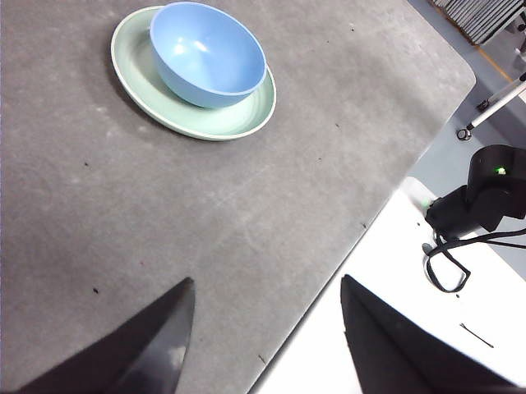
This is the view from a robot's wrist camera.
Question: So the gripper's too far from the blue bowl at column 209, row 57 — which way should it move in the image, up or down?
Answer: up

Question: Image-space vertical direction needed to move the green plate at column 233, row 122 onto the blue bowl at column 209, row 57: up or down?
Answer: up

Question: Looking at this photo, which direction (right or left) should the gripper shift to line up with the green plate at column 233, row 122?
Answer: left

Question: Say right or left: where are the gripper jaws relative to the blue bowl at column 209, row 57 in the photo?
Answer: right

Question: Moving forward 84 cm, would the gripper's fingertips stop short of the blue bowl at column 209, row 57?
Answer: No

